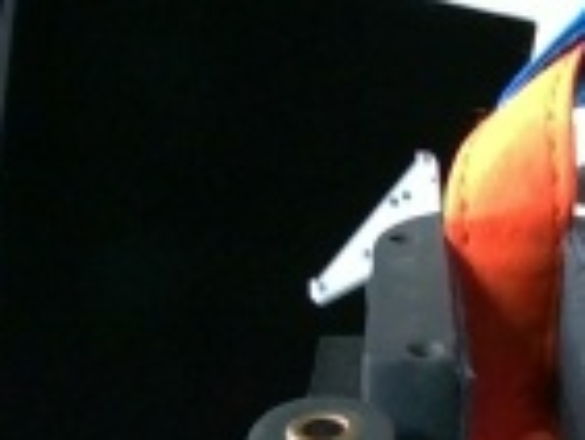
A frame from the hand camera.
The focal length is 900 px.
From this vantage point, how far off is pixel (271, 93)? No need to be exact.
It's about 129 centimeters away.
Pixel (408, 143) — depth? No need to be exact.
I'd say 135 centimeters.
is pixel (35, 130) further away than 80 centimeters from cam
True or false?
True.
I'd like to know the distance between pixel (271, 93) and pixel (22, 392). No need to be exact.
About 52 centimeters, straight-line.
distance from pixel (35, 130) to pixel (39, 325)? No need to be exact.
The distance is about 26 centimeters.
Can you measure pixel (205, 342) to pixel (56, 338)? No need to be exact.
Roughly 20 centimeters in a straight line.
